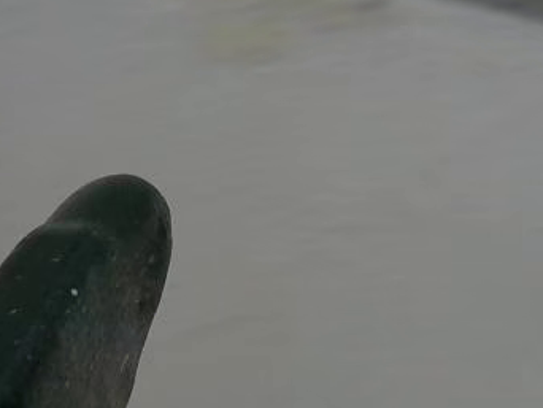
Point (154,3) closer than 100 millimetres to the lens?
No
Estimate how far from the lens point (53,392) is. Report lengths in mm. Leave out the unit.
65
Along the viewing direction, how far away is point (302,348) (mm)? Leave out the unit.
340
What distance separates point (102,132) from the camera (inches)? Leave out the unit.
10.7
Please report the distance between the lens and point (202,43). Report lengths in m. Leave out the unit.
0.248
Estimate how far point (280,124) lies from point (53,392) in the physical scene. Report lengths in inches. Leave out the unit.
8.3
